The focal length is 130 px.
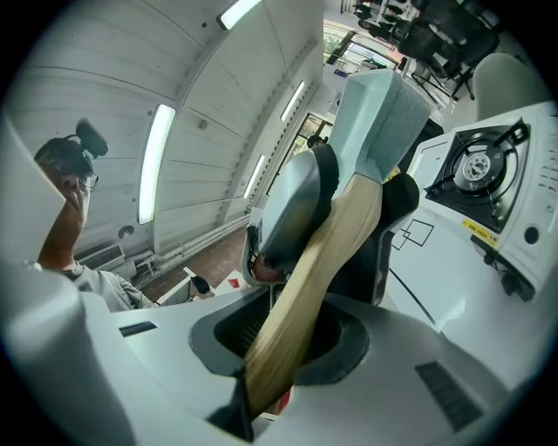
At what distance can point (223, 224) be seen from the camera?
3428 mm

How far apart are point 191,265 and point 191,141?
2.16 metres

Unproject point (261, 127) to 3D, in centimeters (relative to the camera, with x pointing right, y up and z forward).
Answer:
(-41.4, 208.8, 248.8)

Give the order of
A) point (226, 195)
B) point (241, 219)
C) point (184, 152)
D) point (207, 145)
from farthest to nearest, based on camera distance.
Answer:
1. point (241, 219)
2. point (226, 195)
3. point (207, 145)
4. point (184, 152)

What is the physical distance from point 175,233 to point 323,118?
517.1 cm

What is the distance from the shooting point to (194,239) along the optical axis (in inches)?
88.22

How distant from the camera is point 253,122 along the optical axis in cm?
235.2

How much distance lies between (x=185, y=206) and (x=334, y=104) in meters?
4.71

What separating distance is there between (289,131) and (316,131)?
90.7 centimetres

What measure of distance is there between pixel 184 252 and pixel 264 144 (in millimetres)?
3237

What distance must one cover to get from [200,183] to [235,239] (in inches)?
75.55

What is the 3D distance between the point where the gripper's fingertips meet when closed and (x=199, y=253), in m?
3.10

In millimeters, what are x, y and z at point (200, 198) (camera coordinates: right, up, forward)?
(-1554, 490, 2312)

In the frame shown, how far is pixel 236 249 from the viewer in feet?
10.67

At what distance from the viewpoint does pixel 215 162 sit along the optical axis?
2.16 metres

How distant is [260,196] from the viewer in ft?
15.68

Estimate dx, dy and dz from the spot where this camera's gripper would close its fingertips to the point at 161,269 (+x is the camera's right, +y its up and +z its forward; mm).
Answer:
(-1815, -660, 1457)

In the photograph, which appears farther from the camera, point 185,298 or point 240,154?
point 240,154

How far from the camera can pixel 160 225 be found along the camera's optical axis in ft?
5.30

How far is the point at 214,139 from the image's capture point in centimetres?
181.9

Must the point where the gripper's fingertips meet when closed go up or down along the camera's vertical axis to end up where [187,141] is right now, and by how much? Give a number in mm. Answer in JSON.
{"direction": "up", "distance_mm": 1162}

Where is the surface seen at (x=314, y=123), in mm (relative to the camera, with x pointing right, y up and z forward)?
(1147, 3368, 3735)

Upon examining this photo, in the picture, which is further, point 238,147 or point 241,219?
point 241,219

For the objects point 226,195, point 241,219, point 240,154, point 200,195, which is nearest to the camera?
point 200,195

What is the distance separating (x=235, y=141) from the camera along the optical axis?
7.513 ft

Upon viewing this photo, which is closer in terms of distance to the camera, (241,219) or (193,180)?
(193,180)
